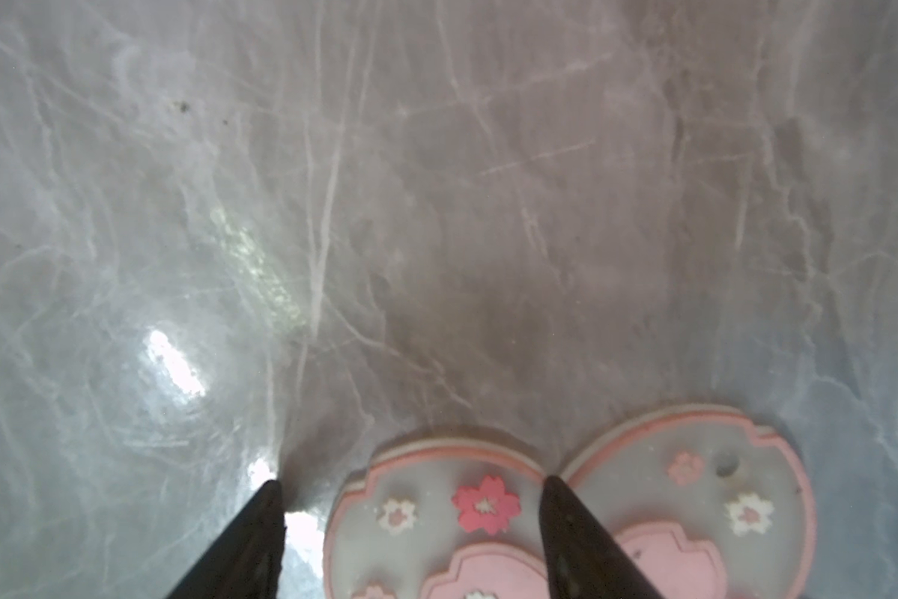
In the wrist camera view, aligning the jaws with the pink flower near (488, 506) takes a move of 1.8 cm to the right and 0.4 cm down.
